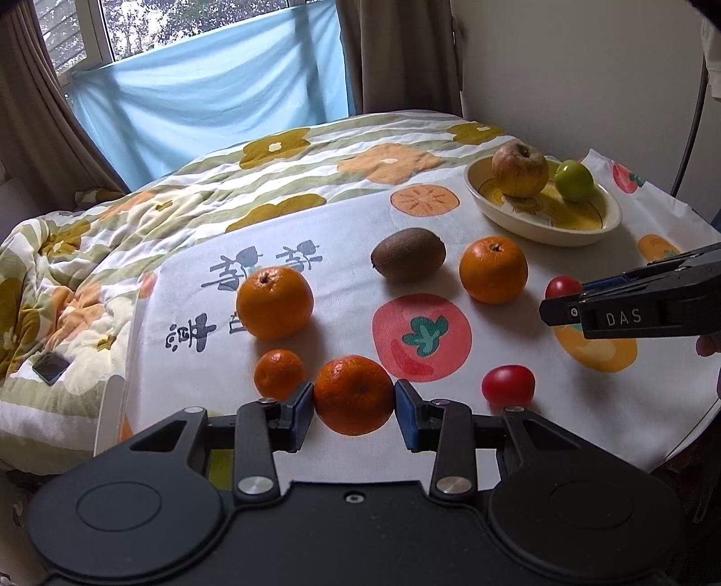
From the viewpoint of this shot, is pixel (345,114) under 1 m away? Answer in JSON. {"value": false}
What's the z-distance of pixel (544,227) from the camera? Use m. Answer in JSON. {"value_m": 0.273}
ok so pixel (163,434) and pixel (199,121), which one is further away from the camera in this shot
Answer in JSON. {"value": "pixel (199,121)"}
